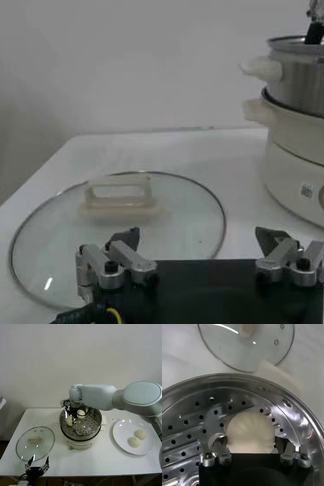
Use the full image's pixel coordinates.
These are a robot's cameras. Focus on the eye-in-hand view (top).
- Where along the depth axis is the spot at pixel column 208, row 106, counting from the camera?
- Approximately 27.8 inches.
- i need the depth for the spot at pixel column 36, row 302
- Somewhere near 11.8 inches.
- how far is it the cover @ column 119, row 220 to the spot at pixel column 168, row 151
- Looks like 9.6 inches.
